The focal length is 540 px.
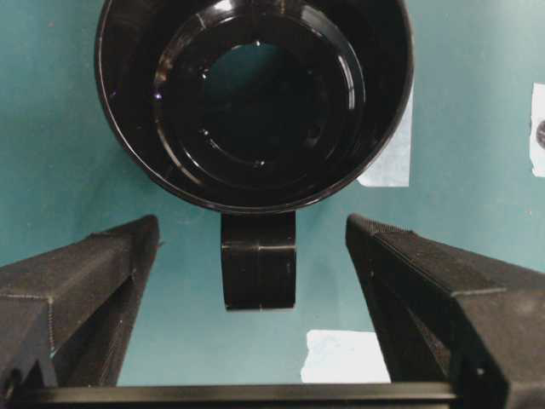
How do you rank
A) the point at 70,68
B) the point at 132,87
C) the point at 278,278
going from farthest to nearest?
the point at 70,68 > the point at 132,87 > the point at 278,278

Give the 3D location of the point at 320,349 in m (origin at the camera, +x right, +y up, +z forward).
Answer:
(0.021, -0.050, 0.182)

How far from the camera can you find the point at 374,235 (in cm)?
13.3

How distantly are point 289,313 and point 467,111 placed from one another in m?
0.092

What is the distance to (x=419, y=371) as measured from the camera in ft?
0.391

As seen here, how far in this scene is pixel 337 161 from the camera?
0.154 metres

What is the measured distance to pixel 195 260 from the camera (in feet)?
0.607

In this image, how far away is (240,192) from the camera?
0.153 meters

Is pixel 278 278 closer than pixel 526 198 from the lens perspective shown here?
Yes

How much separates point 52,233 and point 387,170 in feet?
0.384

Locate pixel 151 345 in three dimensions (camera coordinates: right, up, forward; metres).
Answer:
(-0.037, -0.049, 0.185)

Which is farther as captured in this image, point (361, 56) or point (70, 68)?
point (70, 68)

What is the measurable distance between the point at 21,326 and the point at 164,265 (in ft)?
0.349

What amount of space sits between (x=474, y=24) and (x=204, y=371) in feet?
0.495

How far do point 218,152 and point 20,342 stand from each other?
105 millimetres

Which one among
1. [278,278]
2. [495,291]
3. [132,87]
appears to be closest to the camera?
[495,291]

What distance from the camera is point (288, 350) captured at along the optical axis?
18.3 centimetres

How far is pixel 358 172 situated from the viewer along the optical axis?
4.76 inches

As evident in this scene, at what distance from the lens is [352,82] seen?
16.0 cm

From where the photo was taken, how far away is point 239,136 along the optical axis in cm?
17.4

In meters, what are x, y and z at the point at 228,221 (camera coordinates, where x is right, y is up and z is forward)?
(-0.007, -0.005, 0.127)

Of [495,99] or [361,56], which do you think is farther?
[495,99]
